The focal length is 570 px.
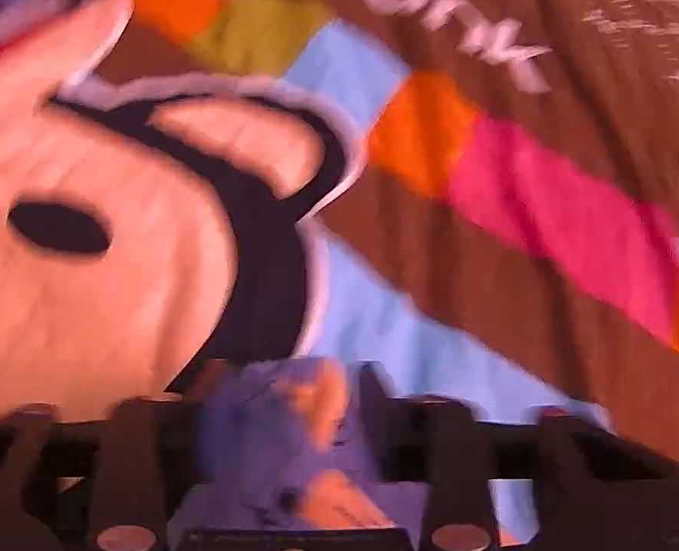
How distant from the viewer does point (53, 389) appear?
0.608ft

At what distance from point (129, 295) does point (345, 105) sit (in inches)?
6.49

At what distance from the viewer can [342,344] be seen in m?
0.23

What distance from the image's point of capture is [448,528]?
2.36 inches

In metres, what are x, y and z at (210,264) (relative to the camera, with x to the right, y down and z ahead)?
(-0.052, -0.004, 0.228)

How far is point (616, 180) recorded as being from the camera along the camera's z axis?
0.32 metres

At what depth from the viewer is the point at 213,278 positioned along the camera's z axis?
8.87 inches

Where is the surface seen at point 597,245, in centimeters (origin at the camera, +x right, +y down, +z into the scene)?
(14.0, -1.4, 28.6)

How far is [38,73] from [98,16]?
0.07 meters

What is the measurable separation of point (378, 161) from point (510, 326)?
0.356 feet

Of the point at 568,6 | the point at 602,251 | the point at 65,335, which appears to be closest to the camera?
the point at 65,335

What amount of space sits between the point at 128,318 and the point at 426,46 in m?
0.27

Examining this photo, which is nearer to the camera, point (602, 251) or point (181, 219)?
point (181, 219)

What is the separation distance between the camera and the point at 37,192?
0.22 metres

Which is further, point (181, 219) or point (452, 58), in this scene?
point (452, 58)

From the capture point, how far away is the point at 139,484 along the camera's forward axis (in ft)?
0.22

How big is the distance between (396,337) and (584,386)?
0.09m

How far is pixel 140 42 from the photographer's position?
294 mm

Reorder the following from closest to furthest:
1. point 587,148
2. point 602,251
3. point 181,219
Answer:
point 181,219, point 602,251, point 587,148

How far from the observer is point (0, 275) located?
0.656 feet

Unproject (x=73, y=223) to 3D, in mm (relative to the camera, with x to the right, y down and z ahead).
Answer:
(-111, -21, 221)

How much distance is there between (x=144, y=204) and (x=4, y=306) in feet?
0.25

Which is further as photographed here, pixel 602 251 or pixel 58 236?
pixel 602 251
